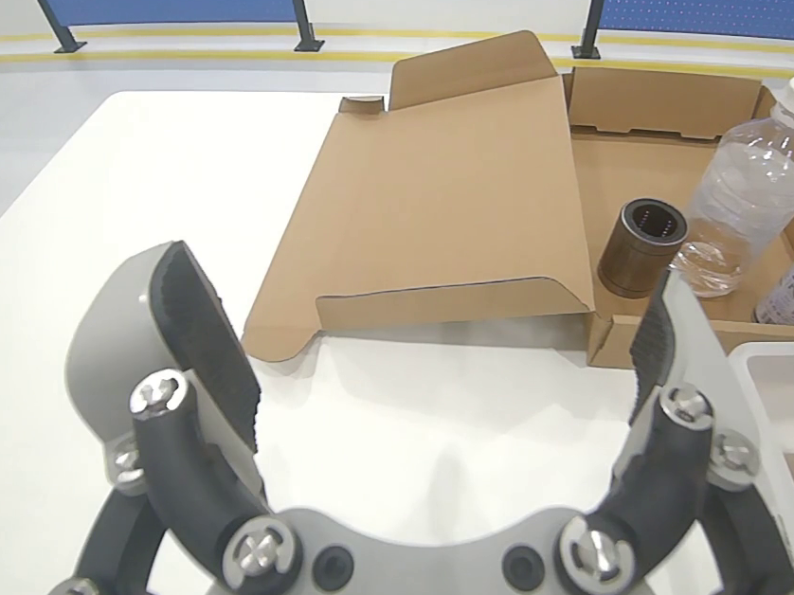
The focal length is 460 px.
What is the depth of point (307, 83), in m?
2.206
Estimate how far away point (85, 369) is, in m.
0.087
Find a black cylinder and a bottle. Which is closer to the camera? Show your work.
Black cylinder: at (649, 229), depth: about 35.7 cm
Bottle: at (766, 167), depth: about 28.1 cm
Comparison: 28.1 < 35.7
Answer: bottle
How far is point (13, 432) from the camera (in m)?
0.318
